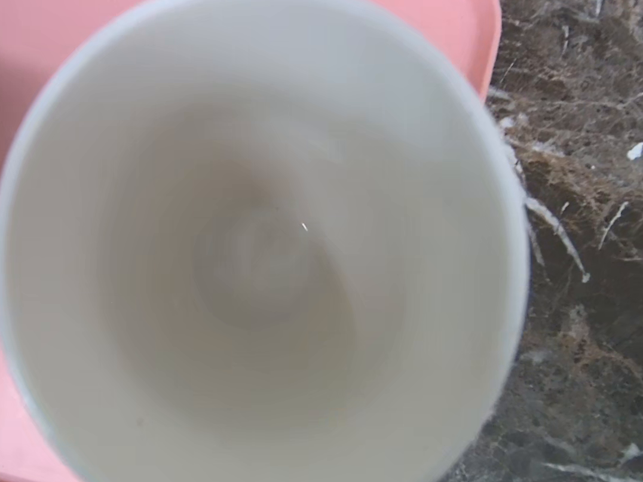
- So how far away from us is pixel column 560, row 331 in this picture?
- In camera coordinates, pixel column 560, row 331 has a depth of 0.212 m.
- Taking depth into account, what's the distance between pixel column 599, row 152 and pixel column 483, row 8?
- Between pixel column 599, row 152 and pixel column 483, row 8, the distance is 0.091 m.
- the depth at pixel column 528, row 319?
- The estimated depth of pixel column 528, row 319 from the camera is 0.208 m.
- How distant is pixel column 528, row 319 from pixel column 594, row 223?
- A straight line from pixel column 594, row 223 to pixel column 528, row 319 would be 0.058 m long.
- Give me the range from the camera to pixel column 16, row 395.
- The distance between the lens and pixel column 16, row 395 is 0.148 m.
